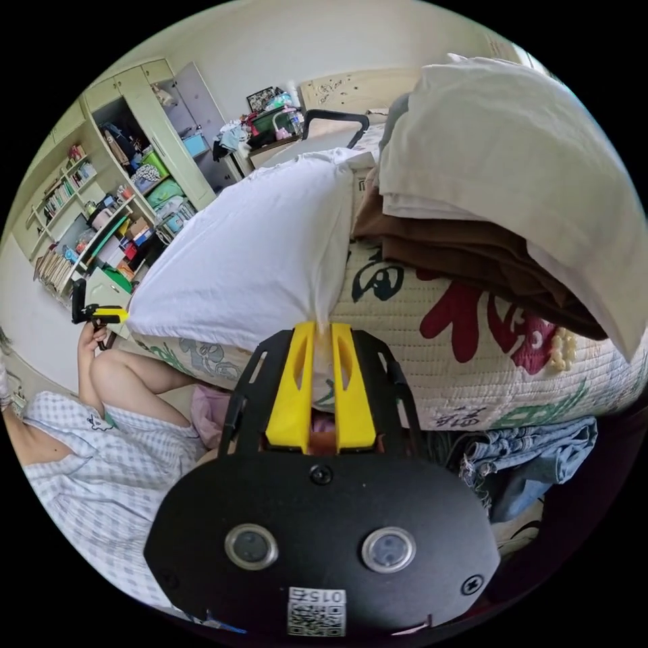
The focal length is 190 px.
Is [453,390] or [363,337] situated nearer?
[363,337]

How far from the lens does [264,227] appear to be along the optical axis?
0.297 meters

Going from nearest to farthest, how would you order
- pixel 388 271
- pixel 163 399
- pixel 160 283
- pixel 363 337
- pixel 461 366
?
pixel 363 337 → pixel 461 366 → pixel 388 271 → pixel 160 283 → pixel 163 399

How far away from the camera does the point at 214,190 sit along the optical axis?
2.181m

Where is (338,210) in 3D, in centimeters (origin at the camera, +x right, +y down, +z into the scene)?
(2.3, -19.1, 27.2)

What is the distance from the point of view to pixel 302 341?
0.103 metres

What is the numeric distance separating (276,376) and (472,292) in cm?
19.6

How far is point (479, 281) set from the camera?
0.150m

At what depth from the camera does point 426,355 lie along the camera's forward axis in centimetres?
16.1

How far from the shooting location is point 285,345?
98 mm

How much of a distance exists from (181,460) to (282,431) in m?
0.466

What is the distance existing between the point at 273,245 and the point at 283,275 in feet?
0.239

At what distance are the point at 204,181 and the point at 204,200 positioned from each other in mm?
281

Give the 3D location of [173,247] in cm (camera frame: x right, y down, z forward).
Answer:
(-44.7, -24.3, 43.1)

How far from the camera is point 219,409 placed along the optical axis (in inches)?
20.29

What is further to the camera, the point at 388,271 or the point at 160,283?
the point at 160,283

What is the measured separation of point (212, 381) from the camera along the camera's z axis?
15.31 inches

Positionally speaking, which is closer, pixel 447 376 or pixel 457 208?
pixel 457 208

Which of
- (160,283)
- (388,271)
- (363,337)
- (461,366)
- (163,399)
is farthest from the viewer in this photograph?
(163,399)

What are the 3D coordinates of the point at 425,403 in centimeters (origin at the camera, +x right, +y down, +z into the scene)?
(10.5, 7.6, 17.1)

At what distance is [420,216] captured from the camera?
0.499 feet

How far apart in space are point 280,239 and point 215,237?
0.655 ft

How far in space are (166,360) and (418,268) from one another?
0.588 m
